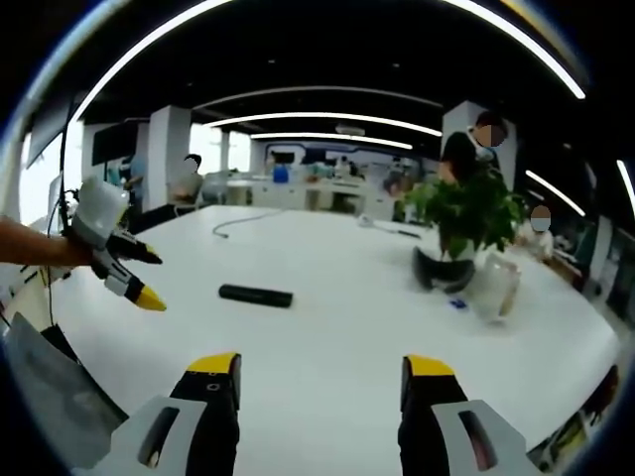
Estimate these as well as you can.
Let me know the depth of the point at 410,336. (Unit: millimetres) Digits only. 316
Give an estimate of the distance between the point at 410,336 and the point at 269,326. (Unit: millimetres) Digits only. 238
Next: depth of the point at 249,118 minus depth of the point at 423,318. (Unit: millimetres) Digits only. 3498
